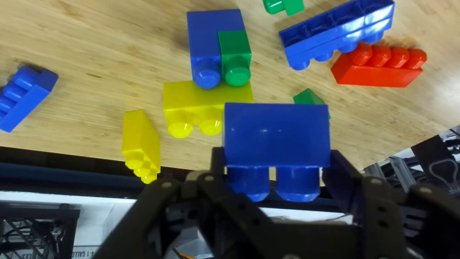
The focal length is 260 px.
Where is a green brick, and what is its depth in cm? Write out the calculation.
Location: (234, 41)
Edge pixels: (233, 31), (238, 86)
Span in pixels = √((238 − 233)² + (86 − 31)²) = 55 px
Real span ≈ 6.1 cm
Distance = focal length × real span / span in pixels = 260 × 6.1 / 55 = 28.8 cm
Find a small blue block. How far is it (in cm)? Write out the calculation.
Location: (275, 137)
Edge pixels: (224, 152), (329, 153)
Span in pixels = √((329 − 224)² + (153 − 152)²) = 105 px
Real span ≈ 6.2 cm
Distance = focal length × real span / span in pixels = 260 × 6.2 / 105 = 15.4 cm
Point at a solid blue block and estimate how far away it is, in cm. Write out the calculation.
Location: (297, 180)
Edge pixels: (276, 184), (319, 184)
Span in pixels = 319 − 276 = 43 px
Real span ≈ 2.5 cm
Distance = focal length × real span / span in pixels = 260 × 2.5 / 43 = 15.1 cm
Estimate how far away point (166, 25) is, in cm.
31.2
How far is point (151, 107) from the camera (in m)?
0.432
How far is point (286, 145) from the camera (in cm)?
15.1
